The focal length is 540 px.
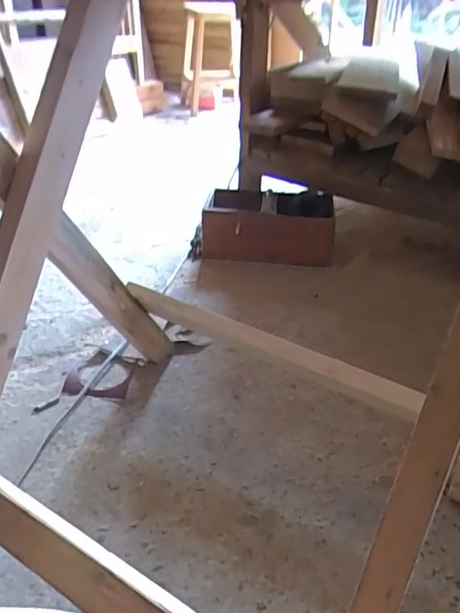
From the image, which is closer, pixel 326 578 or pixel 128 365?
pixel 326 578

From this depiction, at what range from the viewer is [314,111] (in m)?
1.420

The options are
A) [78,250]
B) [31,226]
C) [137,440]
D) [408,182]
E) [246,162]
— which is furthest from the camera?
[246,162]

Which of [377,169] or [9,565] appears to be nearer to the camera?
[9,565]

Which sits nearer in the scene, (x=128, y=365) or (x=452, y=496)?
(x=452, y=496)

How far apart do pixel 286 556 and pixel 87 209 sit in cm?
135.8

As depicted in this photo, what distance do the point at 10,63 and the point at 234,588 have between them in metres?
2.383

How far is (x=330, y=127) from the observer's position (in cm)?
145.6

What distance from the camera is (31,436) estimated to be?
2.896ft

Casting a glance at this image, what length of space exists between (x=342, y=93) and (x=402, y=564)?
1.154 meters

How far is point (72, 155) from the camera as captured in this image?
2.089ft

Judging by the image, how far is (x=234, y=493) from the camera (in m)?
0.789

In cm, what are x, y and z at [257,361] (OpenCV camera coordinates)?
(5.4, 10.6, 105.1)

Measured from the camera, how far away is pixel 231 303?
4.073 feet

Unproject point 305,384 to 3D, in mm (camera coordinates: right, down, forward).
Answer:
(140, 145, 1004)

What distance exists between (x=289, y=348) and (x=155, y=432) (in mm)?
272

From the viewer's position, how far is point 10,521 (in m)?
0.559

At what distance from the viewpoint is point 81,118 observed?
2.076 ft

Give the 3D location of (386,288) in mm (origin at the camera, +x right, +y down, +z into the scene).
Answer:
(398, -46, 1373)

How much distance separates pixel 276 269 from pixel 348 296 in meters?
0.202

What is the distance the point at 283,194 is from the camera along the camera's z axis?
1456 millimetres

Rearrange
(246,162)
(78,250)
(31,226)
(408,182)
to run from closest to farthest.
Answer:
(31,226) → (78,250) → (408,182) → (246,162)

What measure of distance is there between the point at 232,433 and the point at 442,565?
351mm
